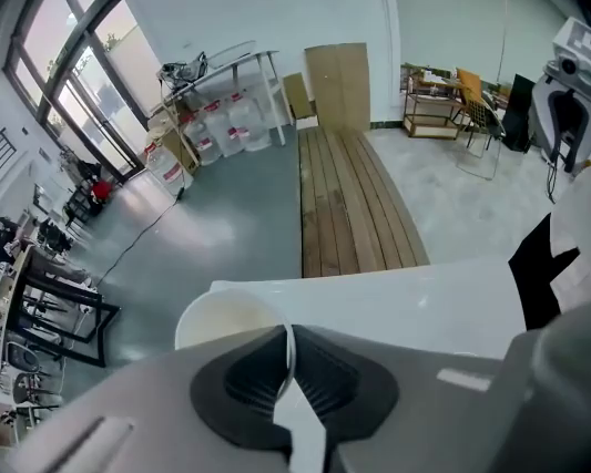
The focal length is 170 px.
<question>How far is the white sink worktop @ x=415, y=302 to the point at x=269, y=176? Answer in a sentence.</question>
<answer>From the white sink worktop @ x=415, y=302 to the point at x=269, y=176 it is 4.0 ft.</answer>
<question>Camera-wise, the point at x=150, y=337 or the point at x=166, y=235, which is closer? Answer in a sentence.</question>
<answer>In this photo, of the point at x=150, y=337 and the point at x=166, y=235, the one closer to the camera is the point at x=150, y=337.</answer>
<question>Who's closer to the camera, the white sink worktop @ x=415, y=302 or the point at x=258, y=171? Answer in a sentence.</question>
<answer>From the camera's viewpoint, the closer of the white sink worktop @ x=415, y=302 and the point at x=258, y=171 is the white sink worktop @ x=415, y=302.</answer>
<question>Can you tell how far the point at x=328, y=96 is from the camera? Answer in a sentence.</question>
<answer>The point at x=328, y=96 lies at roughly 5.0 ft from the camera.</answer>
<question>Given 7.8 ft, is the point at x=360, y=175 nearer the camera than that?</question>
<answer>Yes</answer>
